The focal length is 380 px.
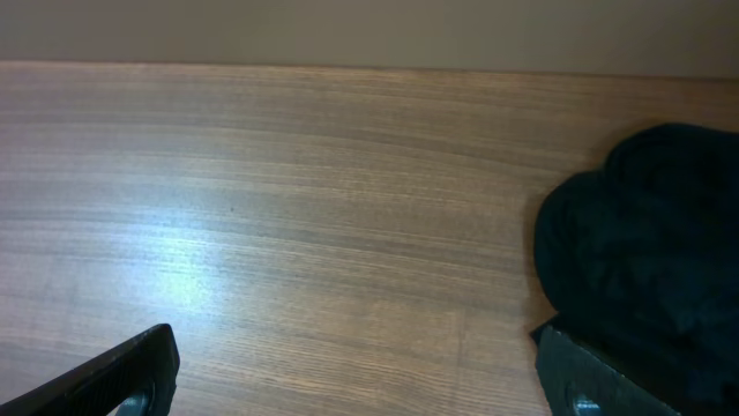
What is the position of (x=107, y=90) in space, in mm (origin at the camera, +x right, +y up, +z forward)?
(-359, 162, 516)

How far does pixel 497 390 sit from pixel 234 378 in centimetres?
26.2

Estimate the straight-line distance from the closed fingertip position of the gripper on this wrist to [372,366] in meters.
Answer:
0.304

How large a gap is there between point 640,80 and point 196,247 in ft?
1.801

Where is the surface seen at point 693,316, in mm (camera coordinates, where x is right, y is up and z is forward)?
(237, -79, 268)

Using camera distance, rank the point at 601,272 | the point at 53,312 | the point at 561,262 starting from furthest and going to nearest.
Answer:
the point at 53,312 → the point at 561,262 → the point at 601,272

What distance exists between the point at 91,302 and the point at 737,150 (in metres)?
0.710

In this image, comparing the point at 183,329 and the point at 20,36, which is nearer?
the point at 183,329

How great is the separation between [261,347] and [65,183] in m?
0.343

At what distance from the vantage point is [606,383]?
7.0cm

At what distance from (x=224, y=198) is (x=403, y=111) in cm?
23.8

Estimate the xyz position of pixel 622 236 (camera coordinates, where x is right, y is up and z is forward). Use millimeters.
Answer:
(219, -25, 316)

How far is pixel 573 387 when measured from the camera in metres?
0.081

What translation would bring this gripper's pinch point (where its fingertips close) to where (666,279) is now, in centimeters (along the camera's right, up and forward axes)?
(23.1, -2.0, 18.9)

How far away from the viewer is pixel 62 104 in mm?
518

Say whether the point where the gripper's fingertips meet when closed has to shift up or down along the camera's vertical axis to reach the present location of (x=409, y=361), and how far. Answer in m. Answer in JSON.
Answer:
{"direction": "down", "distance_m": 0.118}

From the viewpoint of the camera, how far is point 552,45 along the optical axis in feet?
1.323

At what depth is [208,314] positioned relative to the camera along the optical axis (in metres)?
0.407

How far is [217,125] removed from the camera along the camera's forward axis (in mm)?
478

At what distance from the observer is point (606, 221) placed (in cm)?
32.5

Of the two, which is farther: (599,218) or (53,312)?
(53,312)

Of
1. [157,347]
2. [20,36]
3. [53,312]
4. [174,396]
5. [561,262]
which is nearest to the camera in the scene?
[157,347]

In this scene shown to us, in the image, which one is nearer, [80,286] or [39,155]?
[80,286]

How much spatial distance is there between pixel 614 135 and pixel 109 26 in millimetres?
611

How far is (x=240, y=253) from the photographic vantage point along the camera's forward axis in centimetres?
42.4

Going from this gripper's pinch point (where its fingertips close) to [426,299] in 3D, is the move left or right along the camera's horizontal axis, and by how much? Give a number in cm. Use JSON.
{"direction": "right", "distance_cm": 6.3}

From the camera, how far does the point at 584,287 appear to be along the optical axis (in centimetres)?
32.7
